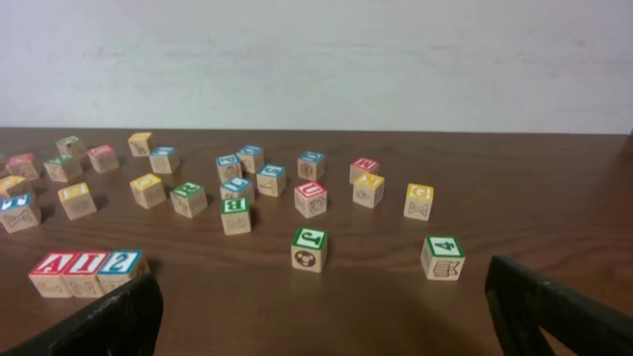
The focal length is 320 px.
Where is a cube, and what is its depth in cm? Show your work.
Pixel: (188, 196)
Opposite edges: (174, 207), (205, 191)
Apparent size = √((205 - 174)² + (207 - 191)²) = 35 px
Real size ≈ 4.2 cm
Distance = focal length · real size / apparent size = 320 · 4.2 / 35 = 38.4 cm
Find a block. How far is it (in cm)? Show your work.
Pixel: (442, 257)
Opposite edges: (420, 257), (464, 259)
Apparent size = √((464 - 420)² + (259 - 257)²) = 44 px
Real size ≈ 4.1 cm
Distance = focal length · real size / apparent size = 320 · 4.1 / 44 = 29.8 cm
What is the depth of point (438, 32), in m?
0.53
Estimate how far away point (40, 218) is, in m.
0.39
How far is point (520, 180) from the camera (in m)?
0.47
